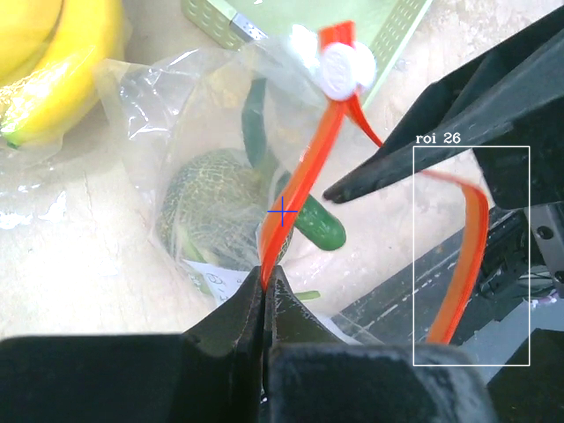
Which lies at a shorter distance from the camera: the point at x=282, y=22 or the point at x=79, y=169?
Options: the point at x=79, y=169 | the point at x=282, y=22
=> the point at x=79, y=169
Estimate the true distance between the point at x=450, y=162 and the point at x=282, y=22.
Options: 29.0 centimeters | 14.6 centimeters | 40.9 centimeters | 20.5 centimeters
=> 29.0 centimeters
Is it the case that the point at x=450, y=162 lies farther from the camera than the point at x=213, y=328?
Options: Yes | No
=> Yes
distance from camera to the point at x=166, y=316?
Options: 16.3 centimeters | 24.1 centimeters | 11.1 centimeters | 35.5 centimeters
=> 35.5 centimeters
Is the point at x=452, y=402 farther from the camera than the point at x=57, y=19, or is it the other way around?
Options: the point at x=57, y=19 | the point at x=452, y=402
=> the point at x=57, y=19
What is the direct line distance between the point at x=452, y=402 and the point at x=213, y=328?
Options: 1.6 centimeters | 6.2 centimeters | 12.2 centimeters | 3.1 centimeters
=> 6.2 centimeters
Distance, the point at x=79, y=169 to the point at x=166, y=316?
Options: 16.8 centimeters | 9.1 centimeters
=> 16.8 centimeters
